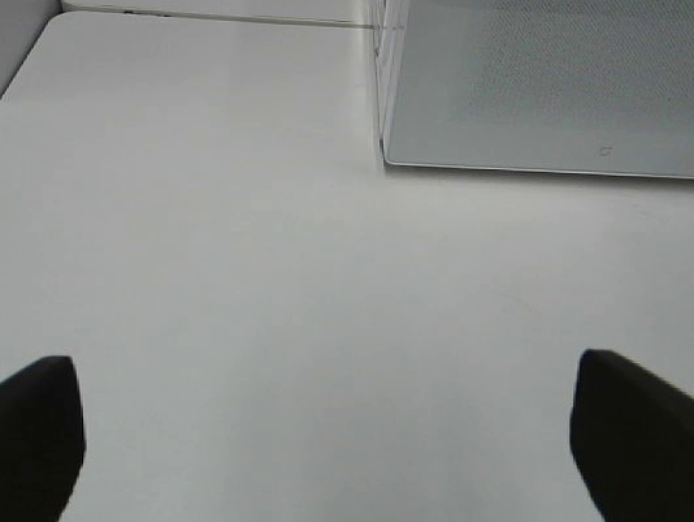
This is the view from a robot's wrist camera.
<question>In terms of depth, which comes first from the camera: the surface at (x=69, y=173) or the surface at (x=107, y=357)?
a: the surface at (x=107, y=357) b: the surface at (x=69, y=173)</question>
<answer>a</answer>
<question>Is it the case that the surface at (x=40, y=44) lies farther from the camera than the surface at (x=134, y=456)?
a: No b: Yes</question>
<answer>b</answer>
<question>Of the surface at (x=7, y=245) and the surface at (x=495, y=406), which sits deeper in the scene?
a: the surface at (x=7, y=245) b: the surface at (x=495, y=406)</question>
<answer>a</answer>
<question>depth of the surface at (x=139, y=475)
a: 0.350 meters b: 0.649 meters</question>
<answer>a</answer>
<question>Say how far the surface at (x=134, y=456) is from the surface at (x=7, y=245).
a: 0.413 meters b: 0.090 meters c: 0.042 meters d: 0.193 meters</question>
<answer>d</answer>
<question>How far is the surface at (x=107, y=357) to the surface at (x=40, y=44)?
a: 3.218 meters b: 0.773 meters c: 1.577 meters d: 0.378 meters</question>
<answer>d</answer>
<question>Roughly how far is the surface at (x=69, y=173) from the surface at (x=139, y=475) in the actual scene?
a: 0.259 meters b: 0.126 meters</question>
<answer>a</answer>
